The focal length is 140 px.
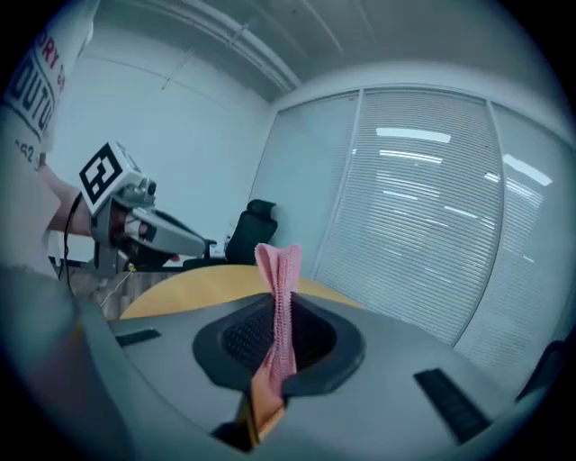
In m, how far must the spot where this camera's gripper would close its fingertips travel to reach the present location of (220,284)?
0.548

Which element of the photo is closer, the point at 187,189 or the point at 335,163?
the point at 335,163

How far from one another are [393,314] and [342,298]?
1.223ft

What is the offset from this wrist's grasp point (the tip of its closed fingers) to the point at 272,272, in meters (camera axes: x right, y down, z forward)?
(-0.004, -0.021, -0.012)

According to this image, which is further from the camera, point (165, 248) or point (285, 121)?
point (285, 121)

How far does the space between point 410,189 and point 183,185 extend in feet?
6.711

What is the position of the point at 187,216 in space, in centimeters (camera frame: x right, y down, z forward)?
(-116.6, -13.2, 138.6)

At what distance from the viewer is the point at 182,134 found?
1099 millimetres

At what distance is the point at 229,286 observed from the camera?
54.6cm

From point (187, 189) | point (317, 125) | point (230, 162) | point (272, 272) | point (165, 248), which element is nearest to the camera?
point (272, 272)

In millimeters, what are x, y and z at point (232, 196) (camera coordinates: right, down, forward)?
(-721, -412, 1706)

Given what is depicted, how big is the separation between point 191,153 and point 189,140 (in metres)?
0.149

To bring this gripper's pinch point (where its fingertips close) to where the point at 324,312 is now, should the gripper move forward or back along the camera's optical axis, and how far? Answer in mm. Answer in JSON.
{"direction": "back", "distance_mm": 33}

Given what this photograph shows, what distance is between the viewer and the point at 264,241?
1.190 meters

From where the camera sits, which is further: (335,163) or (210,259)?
(210,259)

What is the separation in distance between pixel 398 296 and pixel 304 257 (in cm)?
73.9

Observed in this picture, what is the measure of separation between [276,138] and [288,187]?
2.500 ft

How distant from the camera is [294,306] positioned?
0.092m

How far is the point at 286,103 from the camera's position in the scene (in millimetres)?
1467

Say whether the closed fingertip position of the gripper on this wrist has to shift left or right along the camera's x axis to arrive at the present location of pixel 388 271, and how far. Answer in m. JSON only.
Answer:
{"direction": "right", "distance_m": 0.635}

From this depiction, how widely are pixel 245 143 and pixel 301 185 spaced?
109.7cm

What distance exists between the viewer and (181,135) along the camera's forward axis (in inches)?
43.08

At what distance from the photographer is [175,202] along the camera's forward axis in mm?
1260

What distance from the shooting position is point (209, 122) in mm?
1247

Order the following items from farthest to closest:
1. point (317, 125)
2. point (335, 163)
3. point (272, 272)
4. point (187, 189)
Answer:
point (187, 189)
point (317, 125)
point (335, 163)
point (272, 272)

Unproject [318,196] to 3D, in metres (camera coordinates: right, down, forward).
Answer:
(0.257, -0.259, 1.101)

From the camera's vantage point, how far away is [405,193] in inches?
26.96
